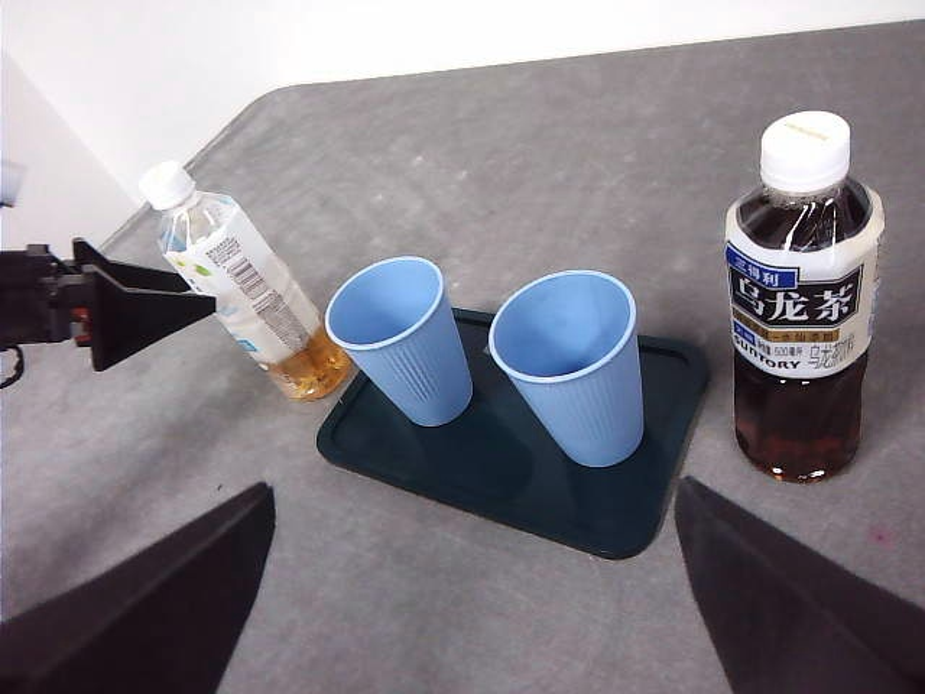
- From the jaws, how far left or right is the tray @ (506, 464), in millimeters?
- Approximately 21 millimeters right.
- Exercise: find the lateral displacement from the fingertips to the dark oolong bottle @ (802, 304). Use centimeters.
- Just about 13.4 centimeters right.
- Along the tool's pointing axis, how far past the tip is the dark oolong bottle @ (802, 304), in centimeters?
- 15.2 centimeters along the approach axis.
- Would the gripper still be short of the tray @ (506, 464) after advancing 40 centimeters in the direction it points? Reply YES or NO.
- NO
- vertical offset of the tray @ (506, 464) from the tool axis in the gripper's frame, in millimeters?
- Move the gripper 161 millimeters down.
